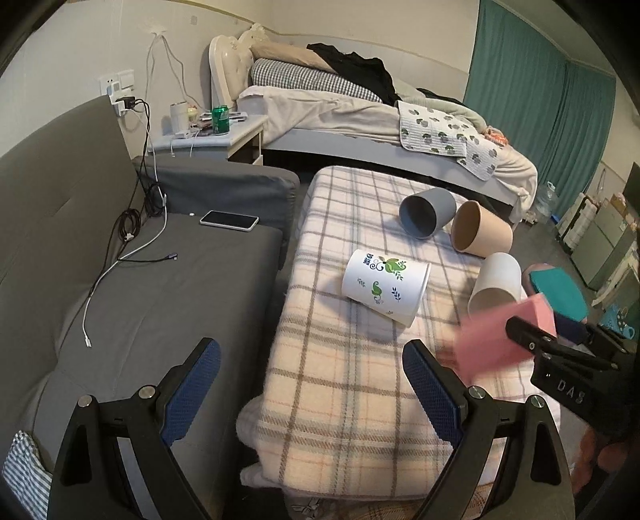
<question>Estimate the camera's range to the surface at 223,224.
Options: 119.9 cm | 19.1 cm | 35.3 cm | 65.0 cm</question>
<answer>65.0 cm</answer>
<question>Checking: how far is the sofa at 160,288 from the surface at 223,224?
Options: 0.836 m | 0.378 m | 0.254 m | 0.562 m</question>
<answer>0.254 m</answer>
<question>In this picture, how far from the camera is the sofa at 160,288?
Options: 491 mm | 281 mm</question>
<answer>491 mm</answer>
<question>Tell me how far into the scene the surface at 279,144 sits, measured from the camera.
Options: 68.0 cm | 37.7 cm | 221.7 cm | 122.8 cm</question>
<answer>122.8 cm</answer>
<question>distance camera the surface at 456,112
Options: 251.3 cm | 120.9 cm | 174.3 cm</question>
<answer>120.9 cm</answer>
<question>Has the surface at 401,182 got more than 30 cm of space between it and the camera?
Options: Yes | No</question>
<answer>Yes</answer>
